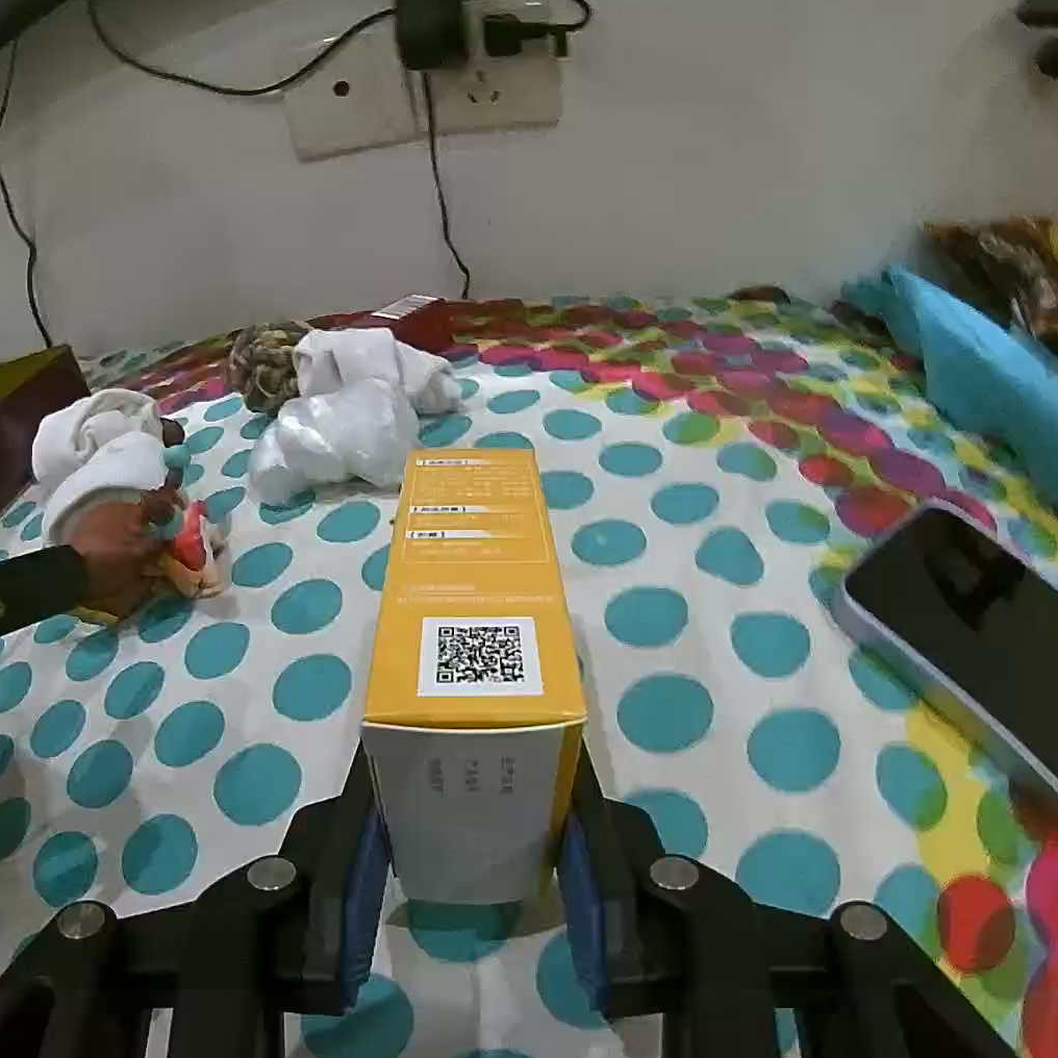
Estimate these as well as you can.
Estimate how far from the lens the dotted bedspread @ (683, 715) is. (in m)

0.155

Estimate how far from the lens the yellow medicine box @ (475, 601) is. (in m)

0.101

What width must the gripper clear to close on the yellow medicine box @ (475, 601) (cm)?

2.9

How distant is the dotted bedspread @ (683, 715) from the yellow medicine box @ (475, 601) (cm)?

8.1

